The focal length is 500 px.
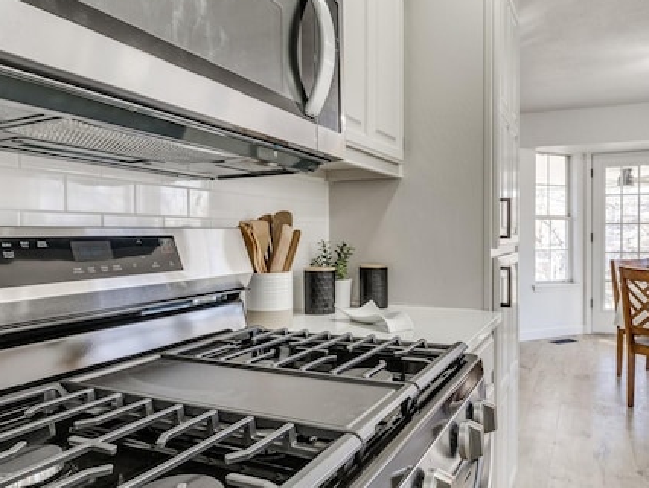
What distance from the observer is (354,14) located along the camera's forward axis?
152 centimetres

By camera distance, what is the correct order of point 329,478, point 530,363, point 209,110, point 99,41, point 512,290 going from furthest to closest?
point 530,363 > point 512,290 > point 209,110 > point 99,41 > point 329,478

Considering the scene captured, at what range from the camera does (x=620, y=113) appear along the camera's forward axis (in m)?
4.64

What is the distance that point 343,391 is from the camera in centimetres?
79

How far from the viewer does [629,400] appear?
3003 millimetres

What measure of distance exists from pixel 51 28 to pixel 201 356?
2.16 feet

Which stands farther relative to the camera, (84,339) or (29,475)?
(84,339)

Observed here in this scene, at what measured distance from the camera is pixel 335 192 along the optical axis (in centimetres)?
203

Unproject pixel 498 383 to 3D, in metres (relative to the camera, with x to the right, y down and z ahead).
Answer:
(0.65, 0.52, 1.78)

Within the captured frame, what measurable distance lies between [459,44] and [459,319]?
102 centimetres

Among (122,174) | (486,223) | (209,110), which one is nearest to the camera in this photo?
(209,110)

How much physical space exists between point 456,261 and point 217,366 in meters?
1.09

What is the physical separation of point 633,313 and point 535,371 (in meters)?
1.11

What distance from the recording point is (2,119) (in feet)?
2.55

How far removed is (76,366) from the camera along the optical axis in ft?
3.21

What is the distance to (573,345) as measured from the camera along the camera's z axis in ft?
15.5

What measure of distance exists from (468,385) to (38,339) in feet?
2.62

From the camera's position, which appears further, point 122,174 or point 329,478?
point 122,174

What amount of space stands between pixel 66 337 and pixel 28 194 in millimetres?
277

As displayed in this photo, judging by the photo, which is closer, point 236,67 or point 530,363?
point 236,67

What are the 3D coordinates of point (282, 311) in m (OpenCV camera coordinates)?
(-0.11, 0.19, 1.45)

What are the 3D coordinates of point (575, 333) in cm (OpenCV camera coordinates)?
(278, 99, 522)

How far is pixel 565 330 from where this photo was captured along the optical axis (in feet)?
17.0
